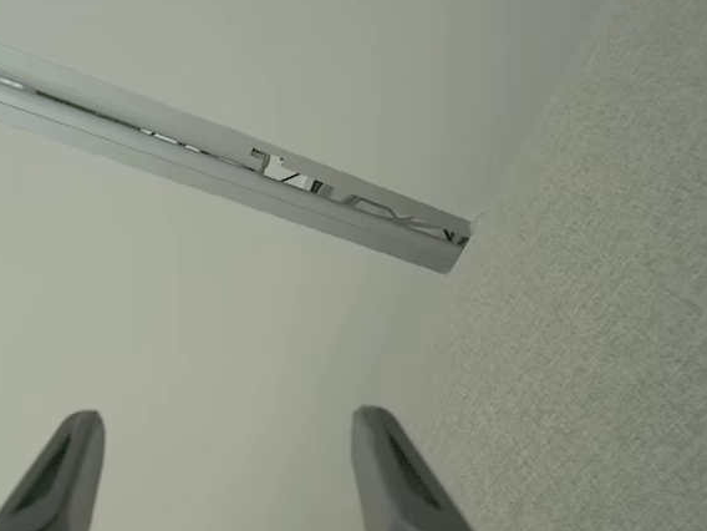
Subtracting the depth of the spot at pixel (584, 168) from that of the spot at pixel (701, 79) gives -5.8 centimetres.
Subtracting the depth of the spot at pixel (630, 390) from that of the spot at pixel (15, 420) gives 50.8 centimetres.
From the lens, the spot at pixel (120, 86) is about 62.8 centimetres away.
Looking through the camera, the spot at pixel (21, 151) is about 62.9 centimetres away.
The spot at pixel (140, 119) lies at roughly 64.4 centimetres from the camera.
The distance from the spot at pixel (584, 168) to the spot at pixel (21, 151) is 56.4 centimetres.
